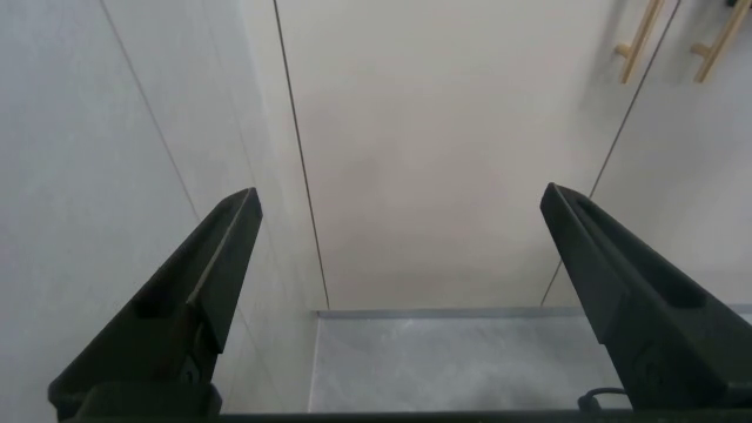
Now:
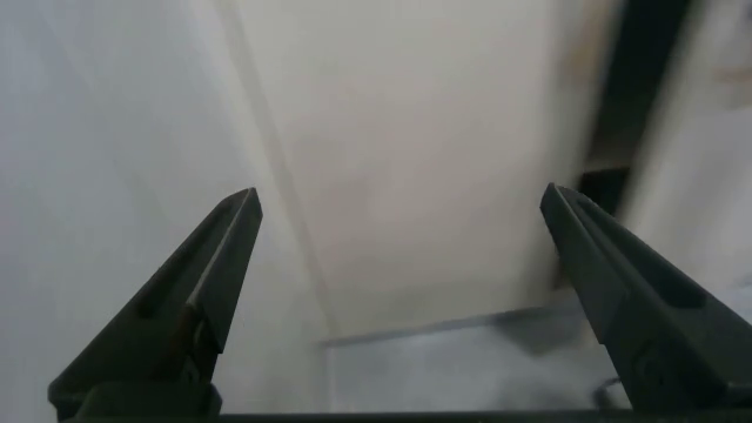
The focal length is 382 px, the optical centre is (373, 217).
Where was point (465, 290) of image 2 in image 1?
[464, 281]
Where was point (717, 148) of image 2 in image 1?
[746, 169]
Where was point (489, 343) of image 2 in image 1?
[480, 337]
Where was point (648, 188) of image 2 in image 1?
[666, 201]
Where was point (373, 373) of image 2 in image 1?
[360, 351]
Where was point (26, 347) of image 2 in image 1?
[7, 271]
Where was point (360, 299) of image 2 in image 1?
[356, 275]
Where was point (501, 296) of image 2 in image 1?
[498, 291]
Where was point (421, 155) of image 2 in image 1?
[441, 135]
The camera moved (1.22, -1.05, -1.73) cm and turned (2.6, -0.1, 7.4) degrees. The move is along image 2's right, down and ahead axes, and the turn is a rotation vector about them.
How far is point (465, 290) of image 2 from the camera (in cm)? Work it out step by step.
In image 1: (464, 281)
Lens distortion: small
Without the rotation = (464, 281) rotated by (-2.6, 0.1, -7.4) degrees = (474, 286)
Disparity in x = 474 - 465 = 9 px, too small to triangulate
Depth: about 72.6 cm
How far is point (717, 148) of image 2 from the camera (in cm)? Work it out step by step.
In image 1: (746, 169)
Lens distortion: too large to triangulate
Depth: about 54.8 cm
